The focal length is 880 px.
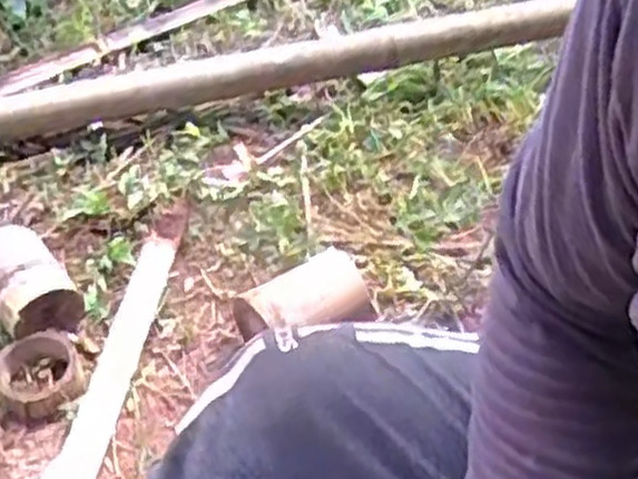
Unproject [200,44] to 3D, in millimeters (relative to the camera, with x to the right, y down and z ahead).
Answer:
(-183, -302, 1348)

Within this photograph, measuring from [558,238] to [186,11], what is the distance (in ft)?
3.723

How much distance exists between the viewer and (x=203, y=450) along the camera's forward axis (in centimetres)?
56.2

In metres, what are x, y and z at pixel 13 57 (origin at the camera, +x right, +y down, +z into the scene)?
(-0.470, -0.281, 1.331)

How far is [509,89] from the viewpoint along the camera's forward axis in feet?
3.985

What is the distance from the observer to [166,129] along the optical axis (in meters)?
1.170

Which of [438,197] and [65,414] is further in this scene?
[438,197]

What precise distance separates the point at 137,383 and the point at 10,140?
0.449 m

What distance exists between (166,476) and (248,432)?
0.068 meters

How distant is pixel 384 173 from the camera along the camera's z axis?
1.127 meters

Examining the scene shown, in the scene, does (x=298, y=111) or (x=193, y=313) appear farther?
(x=298, y=111)

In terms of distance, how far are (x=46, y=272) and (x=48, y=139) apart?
304 mm

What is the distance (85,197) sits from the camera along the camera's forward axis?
3.604 feet

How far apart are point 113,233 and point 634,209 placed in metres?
0.810

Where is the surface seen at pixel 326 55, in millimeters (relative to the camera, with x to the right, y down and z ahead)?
(11, -261, 1240)

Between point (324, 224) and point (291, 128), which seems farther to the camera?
point (291, 128)

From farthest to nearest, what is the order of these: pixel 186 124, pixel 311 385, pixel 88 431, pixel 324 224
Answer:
pixel 186 124 → pixel 324 224 → pixel 88 431 → pixel 311 385

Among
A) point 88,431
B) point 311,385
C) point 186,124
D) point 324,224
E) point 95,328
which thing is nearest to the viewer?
point 311,385

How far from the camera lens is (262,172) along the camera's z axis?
3.698 feet

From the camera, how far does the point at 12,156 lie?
3.789ft

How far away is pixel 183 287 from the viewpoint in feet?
3.251

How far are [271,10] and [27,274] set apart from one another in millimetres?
700

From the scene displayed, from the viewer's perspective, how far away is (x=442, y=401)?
1.815 feet
